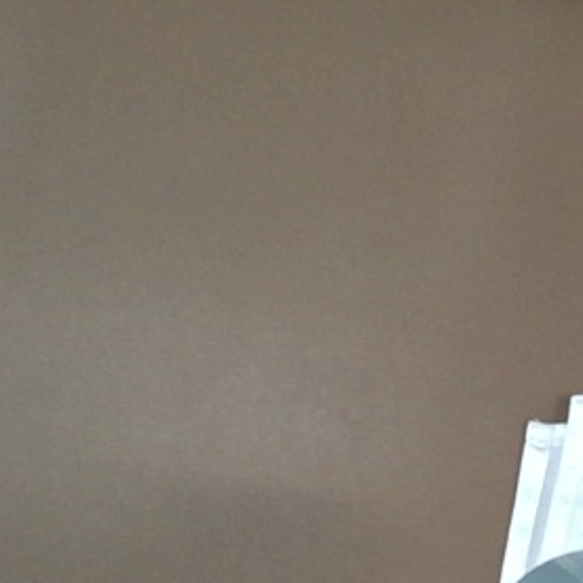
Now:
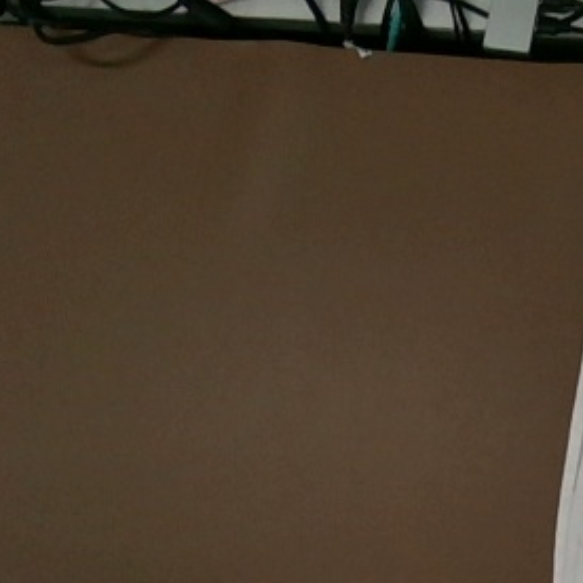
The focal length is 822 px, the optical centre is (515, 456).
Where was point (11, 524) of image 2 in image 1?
out of view
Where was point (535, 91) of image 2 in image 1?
[440, 15]
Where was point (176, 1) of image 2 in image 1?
out of view
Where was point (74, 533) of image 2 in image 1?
out of view
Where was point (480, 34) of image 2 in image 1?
out of view
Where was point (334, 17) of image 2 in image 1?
out of view
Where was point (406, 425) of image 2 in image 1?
out of view
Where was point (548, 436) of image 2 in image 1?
out of view
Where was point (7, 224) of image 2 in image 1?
out of view
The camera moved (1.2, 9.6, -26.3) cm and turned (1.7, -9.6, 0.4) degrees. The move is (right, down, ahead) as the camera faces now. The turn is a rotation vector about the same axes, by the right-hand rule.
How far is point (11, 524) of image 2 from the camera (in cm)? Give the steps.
In image 1: out of view, so can't triangulate
Estimated depth ≈ 70.7 cm
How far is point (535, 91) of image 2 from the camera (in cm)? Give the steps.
In image 1: (440, 15)
Lens distortion: small
With the camera's turn undone = (440, 15) rotated by (-1.7, 9.6, -0.4) degrees = (575, 47)
Shift in y = 47 - 91 = -44 px
Pixels from centre = 47 - 456 = -409 px
Depth = (focal length * move down - pixels from centre * move ahead) / shift = (822 * 9.6 - (-409) * (-26.3)) / (-44) = (7891.2 - 10756.7) / (-44) = -2865.5 / (-44) = 65.1 cm
